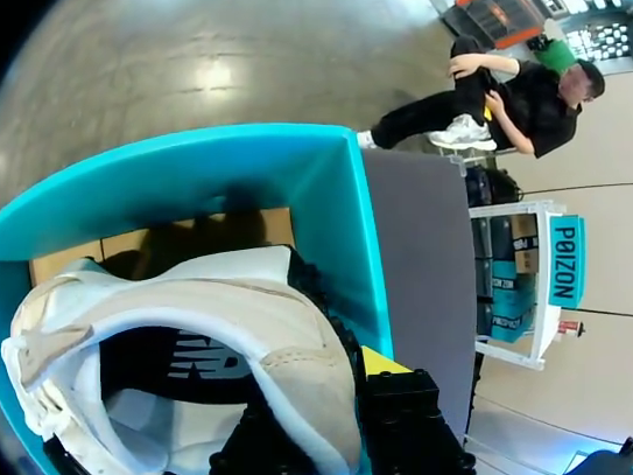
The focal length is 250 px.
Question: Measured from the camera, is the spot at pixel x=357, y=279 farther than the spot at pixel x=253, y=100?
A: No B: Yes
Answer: A

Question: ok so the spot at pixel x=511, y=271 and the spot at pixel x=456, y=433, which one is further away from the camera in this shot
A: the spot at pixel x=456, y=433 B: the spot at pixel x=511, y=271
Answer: B

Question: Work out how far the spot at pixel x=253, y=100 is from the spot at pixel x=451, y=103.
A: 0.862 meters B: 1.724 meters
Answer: A

